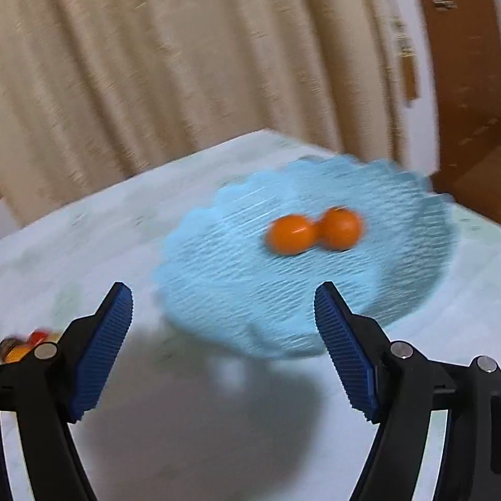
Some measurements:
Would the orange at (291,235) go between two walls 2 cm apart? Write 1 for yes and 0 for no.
0
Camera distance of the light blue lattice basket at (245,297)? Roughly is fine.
24 cm.
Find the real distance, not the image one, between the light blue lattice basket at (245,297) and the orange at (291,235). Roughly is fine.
6 cm.
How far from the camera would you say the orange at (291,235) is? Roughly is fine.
26 cm.
